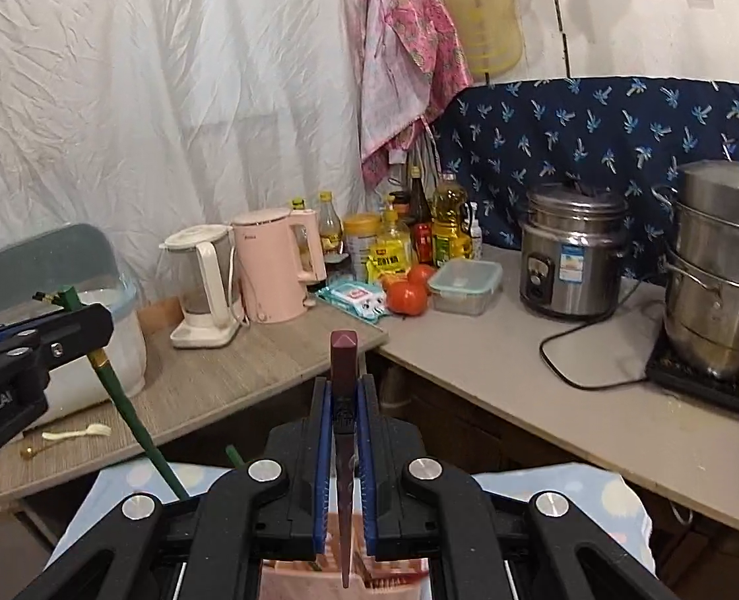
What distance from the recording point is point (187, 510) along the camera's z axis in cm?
6.9

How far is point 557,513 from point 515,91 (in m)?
1.164

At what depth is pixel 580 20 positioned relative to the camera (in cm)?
81.7

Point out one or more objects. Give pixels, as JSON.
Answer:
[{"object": "dark red chopstick", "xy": [345, 533]}, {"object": "green chopstick", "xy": [132, 421]}]

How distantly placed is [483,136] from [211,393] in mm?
1023

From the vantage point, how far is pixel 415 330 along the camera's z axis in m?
0.851

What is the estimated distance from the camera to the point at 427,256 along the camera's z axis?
1.110 metres

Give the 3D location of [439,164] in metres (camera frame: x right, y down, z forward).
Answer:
(0.228, -0.436, 1.261)

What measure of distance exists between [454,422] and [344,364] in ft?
2.776

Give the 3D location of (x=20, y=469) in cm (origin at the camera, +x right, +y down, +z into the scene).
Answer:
(-56.0, 28.3, 43.8)

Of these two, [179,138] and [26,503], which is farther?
[179,138]

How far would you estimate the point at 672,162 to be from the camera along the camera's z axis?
0.725 metres

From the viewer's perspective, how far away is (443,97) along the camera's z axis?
115.7 cm

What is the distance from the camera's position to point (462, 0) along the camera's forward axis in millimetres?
1046

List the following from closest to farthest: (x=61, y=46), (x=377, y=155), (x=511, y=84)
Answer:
(x=61, y=46), (x=511, y=84), (x=377, y=155)

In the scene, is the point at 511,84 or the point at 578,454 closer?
the point at 578,454

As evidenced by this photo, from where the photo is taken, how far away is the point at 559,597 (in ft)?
0.156

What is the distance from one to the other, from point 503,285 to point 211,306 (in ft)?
2.304
